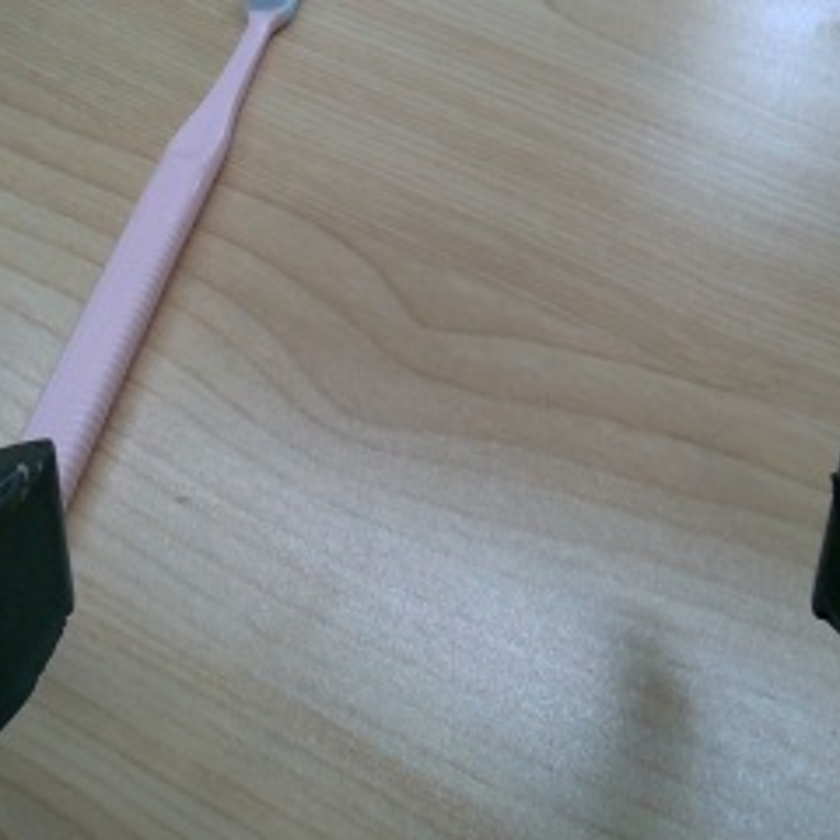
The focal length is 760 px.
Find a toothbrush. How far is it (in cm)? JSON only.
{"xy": [78, 397], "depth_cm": 13.8}
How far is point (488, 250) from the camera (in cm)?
16.1
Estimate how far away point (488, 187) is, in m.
0.170
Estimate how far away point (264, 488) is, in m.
0.135
